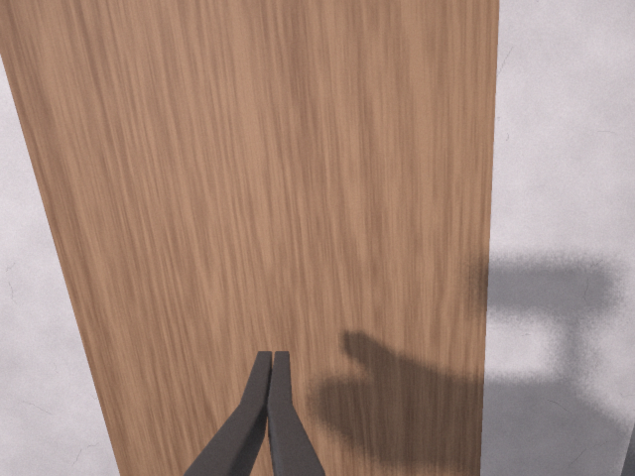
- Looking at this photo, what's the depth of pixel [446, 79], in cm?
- About 16.8 cm.
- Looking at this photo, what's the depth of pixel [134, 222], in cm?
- About 18.6 cm.
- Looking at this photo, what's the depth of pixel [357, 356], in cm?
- About 20.6 cm.
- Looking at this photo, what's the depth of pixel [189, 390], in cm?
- About 21.2 cm.
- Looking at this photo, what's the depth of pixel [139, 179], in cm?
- About 18.1 cm.
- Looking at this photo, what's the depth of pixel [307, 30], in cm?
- About 16.3 cm.
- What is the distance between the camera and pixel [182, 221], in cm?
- About 18.6 cm.
